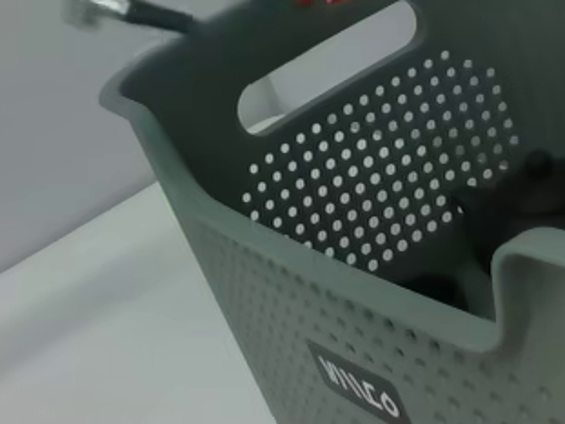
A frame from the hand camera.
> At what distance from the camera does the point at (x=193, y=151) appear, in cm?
52.1 centimeters
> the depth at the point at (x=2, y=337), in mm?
780 millimeters
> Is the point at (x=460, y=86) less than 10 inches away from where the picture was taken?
no
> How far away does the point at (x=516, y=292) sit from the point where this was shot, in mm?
259 millimeters
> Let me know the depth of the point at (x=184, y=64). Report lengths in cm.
50.8 centimeters
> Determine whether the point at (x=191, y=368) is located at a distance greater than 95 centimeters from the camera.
no
